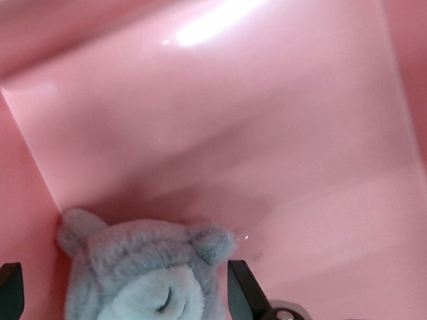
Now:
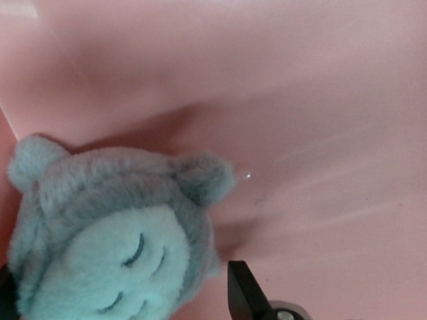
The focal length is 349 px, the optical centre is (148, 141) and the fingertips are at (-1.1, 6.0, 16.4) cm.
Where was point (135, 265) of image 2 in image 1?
[165, 311]
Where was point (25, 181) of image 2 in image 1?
[74, 246]
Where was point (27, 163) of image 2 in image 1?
[74, 231]
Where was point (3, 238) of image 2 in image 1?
[58, 292]
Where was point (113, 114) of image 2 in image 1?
[136, 190]
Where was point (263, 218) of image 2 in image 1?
[261, 271]
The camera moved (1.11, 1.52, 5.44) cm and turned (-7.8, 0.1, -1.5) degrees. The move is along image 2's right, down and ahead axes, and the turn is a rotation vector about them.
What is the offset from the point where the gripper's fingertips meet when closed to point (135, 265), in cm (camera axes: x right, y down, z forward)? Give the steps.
In image 1: (165, 311)
Lens distortion: small
Corrected for the turn = (165, 311) rotated by (7.8, -0.1, 1.5) degrees = (160, 256)
Disparity in x = 160 − 135 = 25 px
Pixels from centre = 160 − 148 = 12 px
Depth = (focal length × move right − pixels from centre × move ahead) ÷ disparity = (349 × 1.11 − 12 × 5.44) ÷ 25 = (387.39 − 65.28) ÷ 25 = 322.11 ÷ 25 = 12.9 cm
Right of the camera = (x − centre x) × depth ÷ focal length = (135 − 148) × 12.9 ÷ 349 = -0.5 cm
Down from the camera = (y − centre y) × depth ÷ focal length = (265 − 141) × 12.9 ÷ 349 = 4.6 cm
Offset = (right, down, depth) − fingertips = (-0.5, 4.6, 12.9) − (-1.1, 6.0, 16.4) = (0.6, -1.4, -3.5) cm
Between the fingers? maybe
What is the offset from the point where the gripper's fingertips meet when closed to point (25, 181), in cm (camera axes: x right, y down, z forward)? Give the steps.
In image 1: (74, 246)
Lens distortion: small
Corrected for the turn = (74, 246) rotated by (7.8, -0.1, 1.5) degrees = (74, 194)
Disparity in x = 74 − 25 = 49 px
Pixels from centre = 74 − 148 = -74 px
Depth = (focal length × move right − pixels from centre × move ahead) ÷ disparity = (349 × 1.11 − (-74) × 5.44) ÷ 49 = (387.39 − (-402.56)) ÷ 49 = 789.95 ÷ 49 = 16.1 cm
Right of the camera = (x − centre x) × depth ÷ focal length = (25 − 148) × 16.1 ÷ 349 = -5.7 cm
Down from the camera = (y − centre y) × depth ÷ focal length = (181 − 141) × 16.1 ÷ 349 = 1.8 cm
Offset = (right, down, depth) − fingertips = (-5.7, 1.8, 16.1) − (-1.1, 6.0, 16.4) = (-4.6, -4.2, -0.3) cm
Between the fingers? no
